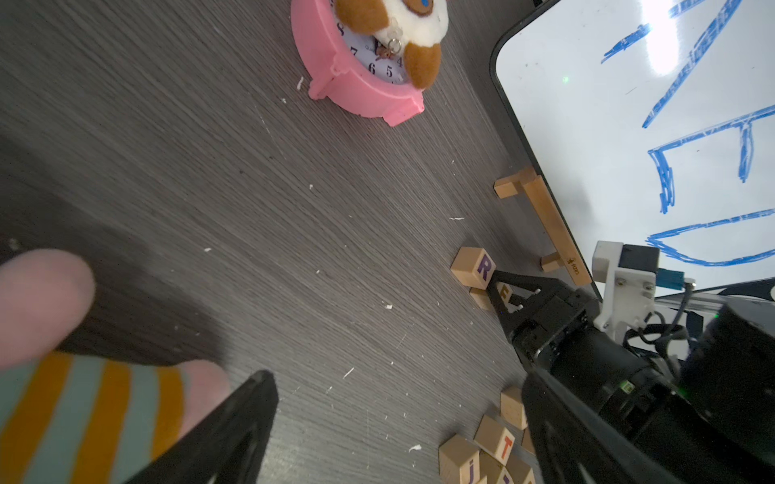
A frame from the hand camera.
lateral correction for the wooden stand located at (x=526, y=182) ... Right.
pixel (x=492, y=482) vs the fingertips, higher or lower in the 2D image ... Lower.
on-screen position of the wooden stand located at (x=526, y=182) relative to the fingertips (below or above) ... Above.
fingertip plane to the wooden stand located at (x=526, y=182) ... 0.217 meters.
